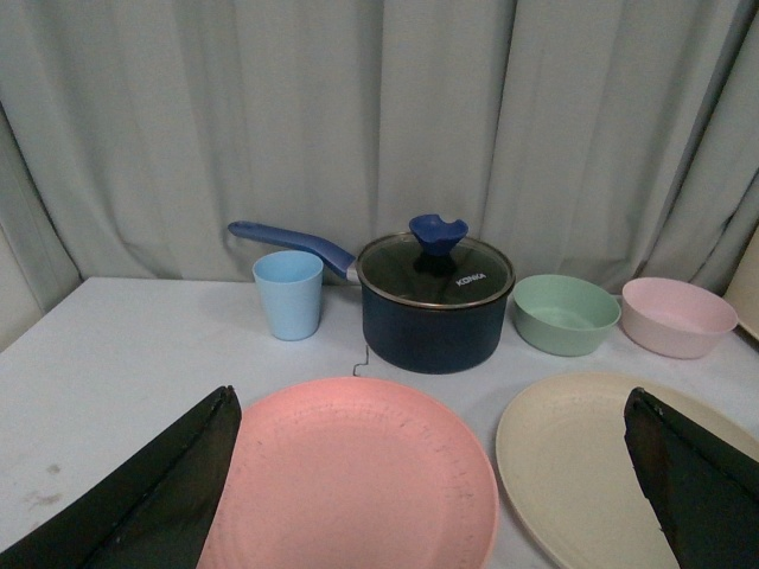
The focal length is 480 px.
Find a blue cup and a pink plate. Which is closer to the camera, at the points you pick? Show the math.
Blue cup: at (286, 285), depth ≈ 49.0 cm
Pink plate: at (357, 471), depth ≈ 39.0 cm
Depths: 39.0 < 49.0
Answer: pink plate
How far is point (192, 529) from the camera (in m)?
0.082
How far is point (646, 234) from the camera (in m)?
0.569
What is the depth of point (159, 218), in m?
0.584
